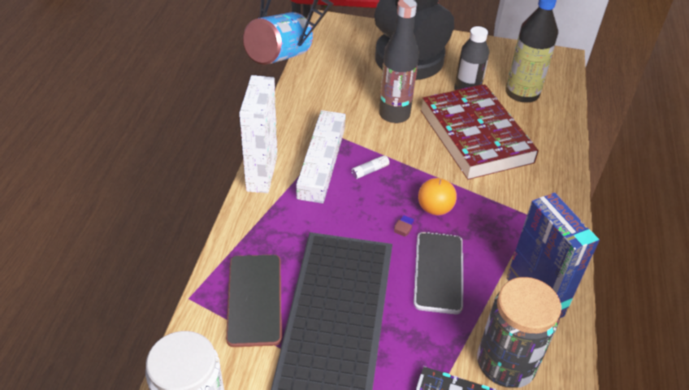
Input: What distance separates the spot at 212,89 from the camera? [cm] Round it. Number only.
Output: 246
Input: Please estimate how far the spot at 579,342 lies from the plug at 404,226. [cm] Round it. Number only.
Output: 31
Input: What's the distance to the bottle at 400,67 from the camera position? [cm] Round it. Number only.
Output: 124
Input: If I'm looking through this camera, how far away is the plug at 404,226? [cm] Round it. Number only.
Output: 114
